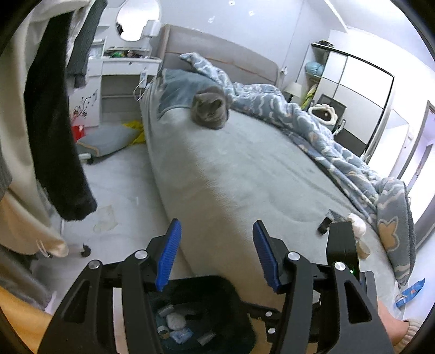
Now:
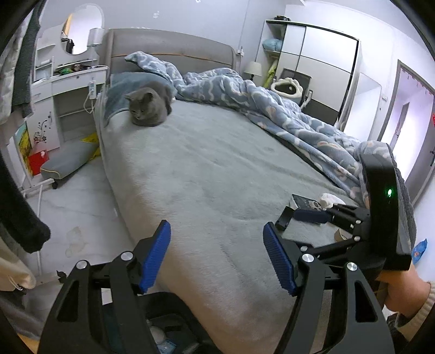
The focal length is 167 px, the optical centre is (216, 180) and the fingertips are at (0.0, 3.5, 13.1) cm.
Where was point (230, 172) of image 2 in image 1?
[284, 183]
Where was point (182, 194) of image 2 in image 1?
[252, 193]
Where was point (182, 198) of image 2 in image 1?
[253, 196]
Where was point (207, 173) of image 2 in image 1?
[268, 180]
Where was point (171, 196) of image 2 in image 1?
[243, 193]
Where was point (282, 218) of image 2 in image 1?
[324, 225]
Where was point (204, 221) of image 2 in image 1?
[271, 217]
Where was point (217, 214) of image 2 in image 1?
[279, 213]
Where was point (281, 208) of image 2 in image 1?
[321, 217]
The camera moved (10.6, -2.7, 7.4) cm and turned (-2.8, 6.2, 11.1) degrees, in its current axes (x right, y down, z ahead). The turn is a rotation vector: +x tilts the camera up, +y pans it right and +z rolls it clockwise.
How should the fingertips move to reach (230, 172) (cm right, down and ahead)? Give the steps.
Same point in image 1: (284, 183)
Lens distortion: too large to triangulate
Depth ~ 37.1 cm
Right of the camera = (x - centre x) * depth / focal length = (230 - 216) * 37.1 / 167 = 3.1 cm
Down from the camera = (y - centre y) * depth / focal length = (172 - 180) * 37.1 / 167 = -1.8 cm
From the fingertips = (right, down, depth) - fingertips = (3.1, -1.8, 37.1) - (0.0, 3.5, 13.1) = (3.1, -5.3, 24.0) cm
Would closing now pinch that exact spot? no
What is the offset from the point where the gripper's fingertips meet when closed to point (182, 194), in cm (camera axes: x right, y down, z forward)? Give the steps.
Same point in image 1: (252, 193)
Lens distortion: small
With the camera's turn undone = (252, 193) rotated by (2.8, -6.2, -11.1) degrees = (235, 179)
Disparity in x = 235 - 182 = 53 px
Pixels from centre = 235 - 216 = 19 px
Depth = (focal length * move right - pixels from centre * move ahead) / disparity = (167 * 10.6 - 19 * 7.4) / 53 = (1770.2 - 140.6) / 53 = 1629.6 / 53 = 30.7 cm
Right of the camera = (x - centre x) * depth / focal length = (182 - 216) * 30.7 / 167 = -6.3 cm
Down from the camera = (y - centre y) * depth / focal length = (194 - 180) * 30.7 / 167 = 2.6 cm
From the fingertips = (right, down, depth) - fingertips = (-6.3, 2.6, 30.7) - (0.0, 3.5, 13.1) = (-6.3, -0.9, 17.6) cm
Would closing now pinch that exact spot? no
